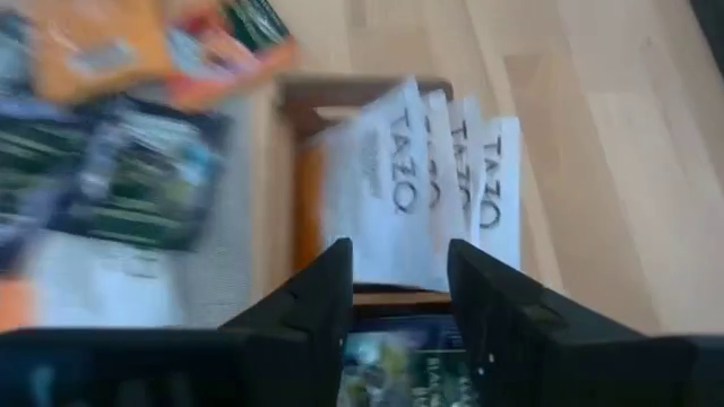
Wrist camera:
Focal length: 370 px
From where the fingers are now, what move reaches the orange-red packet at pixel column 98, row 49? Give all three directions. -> Left: 15.9cm; up: 6.6cm; forward: 12.7cm
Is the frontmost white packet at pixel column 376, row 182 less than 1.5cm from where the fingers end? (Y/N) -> N
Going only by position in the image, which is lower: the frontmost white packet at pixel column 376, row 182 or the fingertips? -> The fingertips
